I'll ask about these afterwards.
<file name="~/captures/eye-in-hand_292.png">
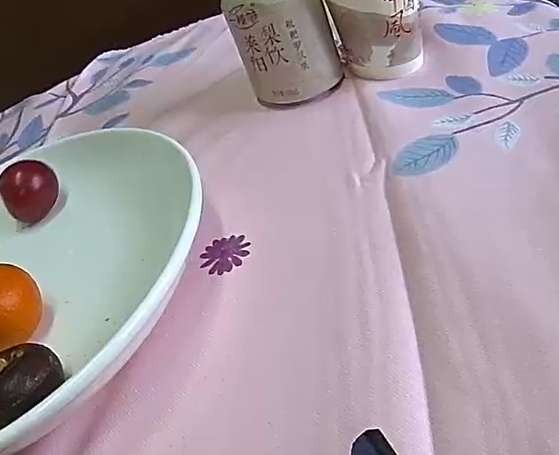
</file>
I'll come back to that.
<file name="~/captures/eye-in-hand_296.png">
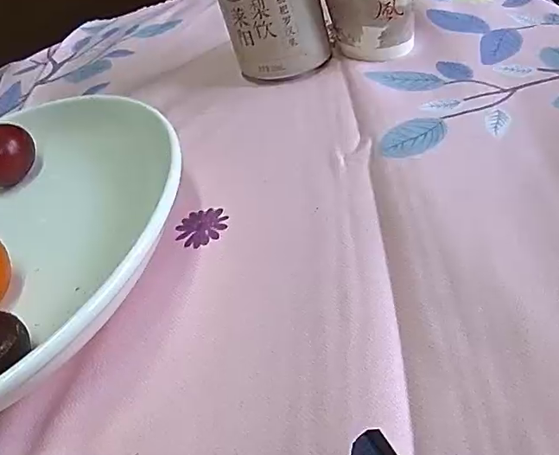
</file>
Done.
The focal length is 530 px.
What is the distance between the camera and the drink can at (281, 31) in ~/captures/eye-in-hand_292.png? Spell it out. Thirty-two centimetres.
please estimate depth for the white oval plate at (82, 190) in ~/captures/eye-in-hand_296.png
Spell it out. Twenty-nine centimetres.
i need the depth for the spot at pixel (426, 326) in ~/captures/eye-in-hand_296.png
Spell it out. Eighteen centimetres.
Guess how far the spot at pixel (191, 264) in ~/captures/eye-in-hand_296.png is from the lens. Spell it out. Twenty-three centimetres.
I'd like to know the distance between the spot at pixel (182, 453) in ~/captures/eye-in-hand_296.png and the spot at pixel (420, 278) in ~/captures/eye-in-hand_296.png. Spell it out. Eleven centimetres.
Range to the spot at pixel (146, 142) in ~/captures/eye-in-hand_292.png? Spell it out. Thirty-one centimetres.
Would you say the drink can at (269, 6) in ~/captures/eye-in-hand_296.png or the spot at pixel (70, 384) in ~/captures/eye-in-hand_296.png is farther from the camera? The drink can at (269, 6) in ~/captures/eye-in-hand_296.png.
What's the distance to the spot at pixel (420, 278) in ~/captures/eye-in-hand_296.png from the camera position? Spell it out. Twenty centimetres.
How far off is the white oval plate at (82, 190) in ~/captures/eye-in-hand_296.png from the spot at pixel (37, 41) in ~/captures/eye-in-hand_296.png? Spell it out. Ninety-one centimetres.
